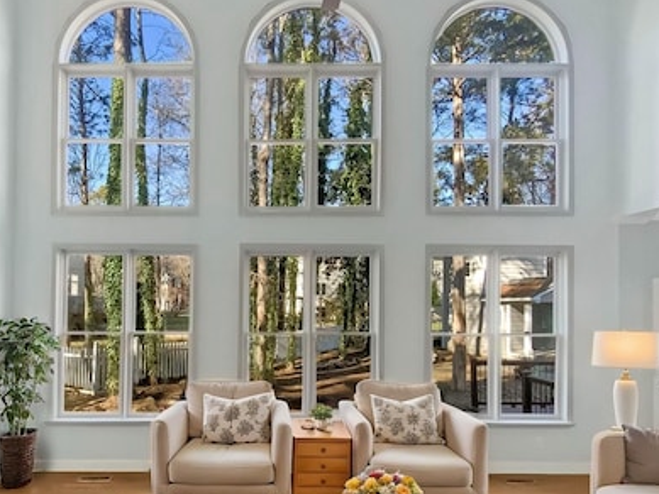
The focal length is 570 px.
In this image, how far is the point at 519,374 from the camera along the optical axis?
5.66 metres

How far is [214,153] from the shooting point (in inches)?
212

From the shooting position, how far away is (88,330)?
17.0 feet

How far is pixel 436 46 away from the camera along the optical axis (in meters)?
5.84

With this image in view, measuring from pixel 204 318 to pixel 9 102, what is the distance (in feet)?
8.83

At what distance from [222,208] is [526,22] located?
348 cm

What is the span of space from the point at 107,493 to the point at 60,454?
89 cm

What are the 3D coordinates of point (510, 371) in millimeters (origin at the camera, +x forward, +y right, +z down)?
(5650, 1719, 1212)

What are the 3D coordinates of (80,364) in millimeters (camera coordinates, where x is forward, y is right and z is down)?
(5155, -2392, 1128)

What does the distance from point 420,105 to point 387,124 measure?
37 cm

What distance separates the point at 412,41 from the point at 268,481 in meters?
4.20

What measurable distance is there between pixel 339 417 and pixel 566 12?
14.4ft

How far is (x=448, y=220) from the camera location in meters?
5.58

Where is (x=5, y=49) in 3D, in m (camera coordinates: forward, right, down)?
(5.00, -2.95, -1.79)

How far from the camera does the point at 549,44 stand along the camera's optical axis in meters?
6.00

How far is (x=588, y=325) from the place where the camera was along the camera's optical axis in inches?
221

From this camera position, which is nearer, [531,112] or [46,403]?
[46,403]

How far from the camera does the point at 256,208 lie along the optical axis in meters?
5.36

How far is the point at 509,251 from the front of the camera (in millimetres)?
5671
